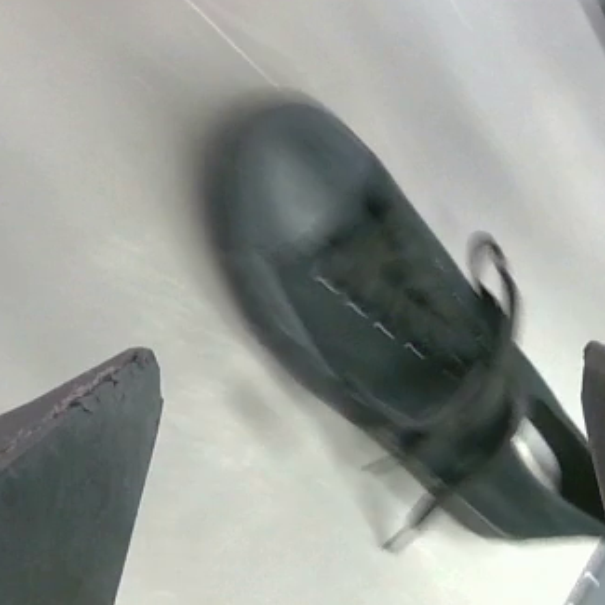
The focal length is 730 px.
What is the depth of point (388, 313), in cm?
29.1
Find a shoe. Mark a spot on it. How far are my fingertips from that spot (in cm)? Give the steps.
Where the fingertips would meet: at (367, 364), depth ≈ 14.9 cm
Shoe: at (350, 293), depth ≈ 29.0 cm
Forward = object depth − fingertip depth = 29.0 − 14.9 = 14.1 cm
Right of the fingertips ≈ -0.6 cm
Down from the fingertips ≈ -1.0 cm
Total distance = √(forward² + right² + down²) = √(14.1² + (-0.6)² + (-1.0)²) = 14.1 cm
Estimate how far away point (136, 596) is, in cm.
27.1
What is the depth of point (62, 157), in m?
0.274
